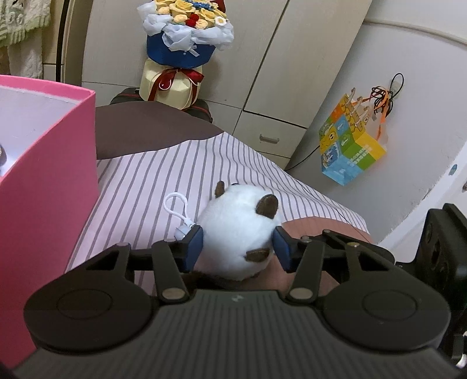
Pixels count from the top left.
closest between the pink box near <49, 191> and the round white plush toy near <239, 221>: pink box
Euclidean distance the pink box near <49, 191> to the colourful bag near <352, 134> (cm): 66.9
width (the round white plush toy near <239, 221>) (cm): 5.5
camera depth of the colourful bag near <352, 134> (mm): 565
